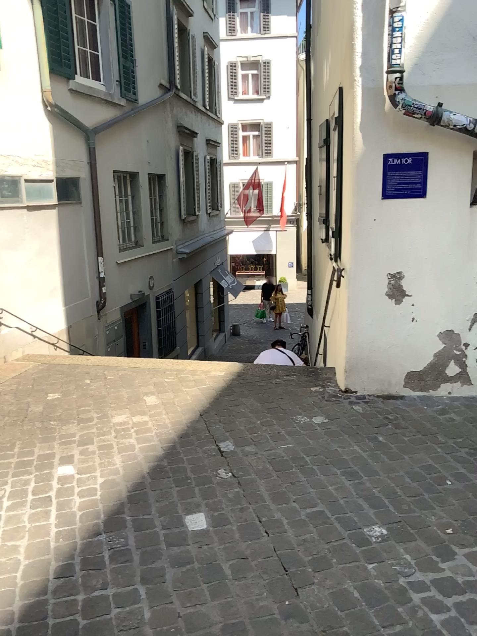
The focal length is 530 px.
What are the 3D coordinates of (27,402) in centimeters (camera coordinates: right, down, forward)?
(-148, 60, 370)

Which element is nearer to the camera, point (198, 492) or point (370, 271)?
point (198, 492)

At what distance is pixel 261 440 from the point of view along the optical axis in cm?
303

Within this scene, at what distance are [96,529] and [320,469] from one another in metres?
1.12

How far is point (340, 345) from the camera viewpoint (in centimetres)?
369

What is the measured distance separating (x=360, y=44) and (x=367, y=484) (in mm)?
2573

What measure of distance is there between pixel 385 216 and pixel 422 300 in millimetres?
616

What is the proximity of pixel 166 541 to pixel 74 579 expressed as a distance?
0.37m

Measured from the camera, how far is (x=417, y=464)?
9.05ft

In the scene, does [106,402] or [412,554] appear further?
[106,402]

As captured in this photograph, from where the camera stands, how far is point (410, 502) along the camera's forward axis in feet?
7.97

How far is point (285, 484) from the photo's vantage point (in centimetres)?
256

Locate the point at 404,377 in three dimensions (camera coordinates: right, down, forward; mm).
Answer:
(1132, 421, 3629)

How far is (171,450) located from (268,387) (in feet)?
3.99

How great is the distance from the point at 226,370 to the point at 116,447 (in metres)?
1.60

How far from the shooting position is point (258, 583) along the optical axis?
1.93 m

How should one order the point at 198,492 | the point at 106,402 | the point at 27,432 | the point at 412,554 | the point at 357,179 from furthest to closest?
the point at 106,402 > the point at 357,179 > the point at 27,432 > the point at 198,492 > the point at 412,554

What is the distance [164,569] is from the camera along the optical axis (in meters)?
2.00

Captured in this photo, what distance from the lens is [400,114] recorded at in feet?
10.8

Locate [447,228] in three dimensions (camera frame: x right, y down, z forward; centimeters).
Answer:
(134, -56, 342)

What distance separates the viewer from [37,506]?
2371 millimetres

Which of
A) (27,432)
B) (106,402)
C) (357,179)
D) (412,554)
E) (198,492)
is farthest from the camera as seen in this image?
(106,402)

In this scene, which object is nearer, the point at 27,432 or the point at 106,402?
the point at 27,432
